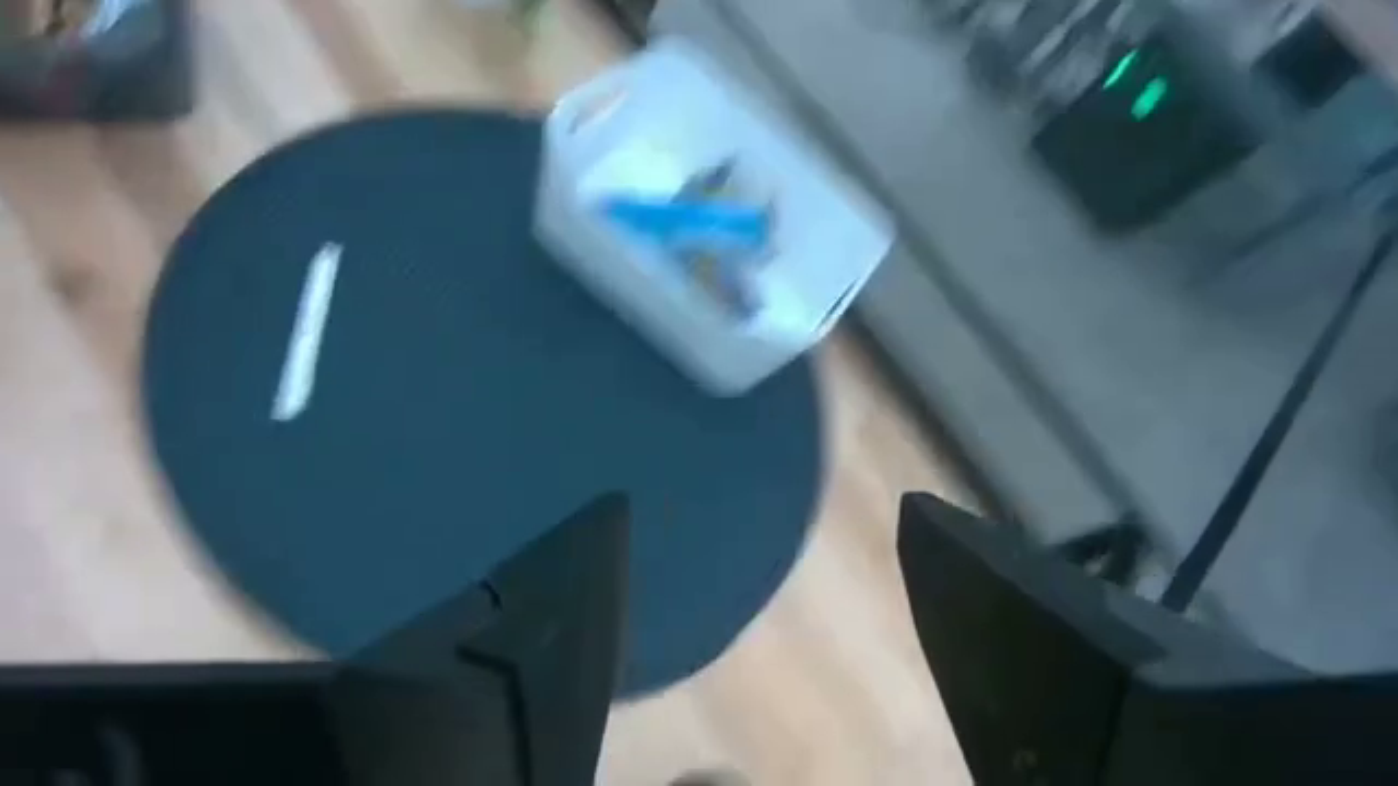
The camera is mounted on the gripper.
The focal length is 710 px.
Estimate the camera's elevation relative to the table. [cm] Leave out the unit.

35.8

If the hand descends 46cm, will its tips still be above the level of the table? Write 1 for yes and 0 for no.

0

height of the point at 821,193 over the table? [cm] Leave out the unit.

6.8

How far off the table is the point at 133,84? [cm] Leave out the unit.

2.7

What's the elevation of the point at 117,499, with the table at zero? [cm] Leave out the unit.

0.0

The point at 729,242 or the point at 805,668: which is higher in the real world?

point at 729,242

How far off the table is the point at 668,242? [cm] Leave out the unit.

3.2

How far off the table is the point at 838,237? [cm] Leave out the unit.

5.7

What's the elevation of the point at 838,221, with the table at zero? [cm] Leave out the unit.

6.3

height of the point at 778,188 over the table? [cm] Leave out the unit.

5.1

